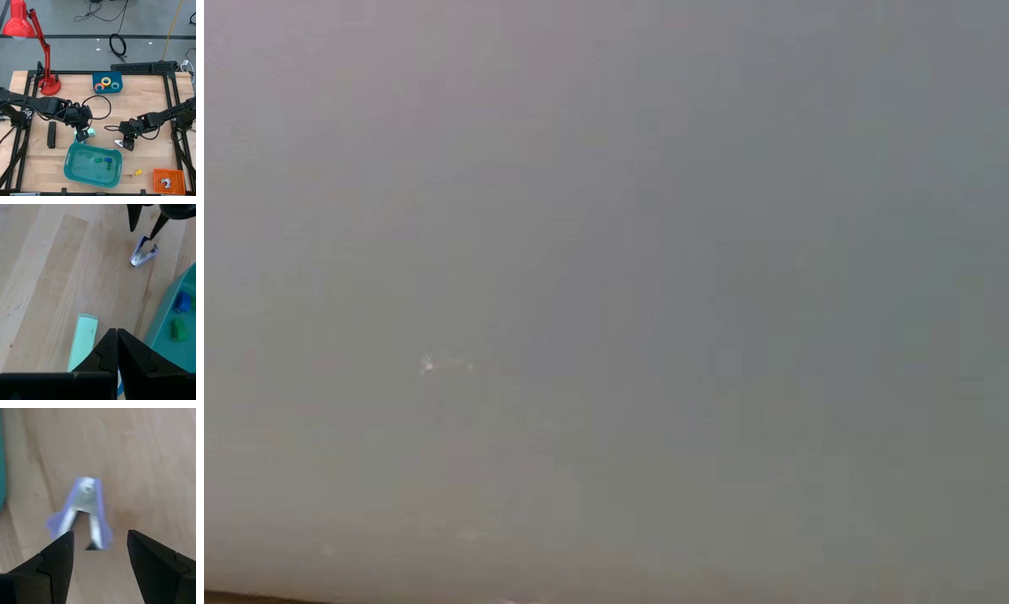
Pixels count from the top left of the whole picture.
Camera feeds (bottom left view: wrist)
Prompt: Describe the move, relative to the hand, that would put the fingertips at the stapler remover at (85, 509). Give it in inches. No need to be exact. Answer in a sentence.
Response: In the end effector's own frame, reaching the stapler remover at (85, 509) takes a move of 0 inches left, 0 inches up and 1 inch forward.

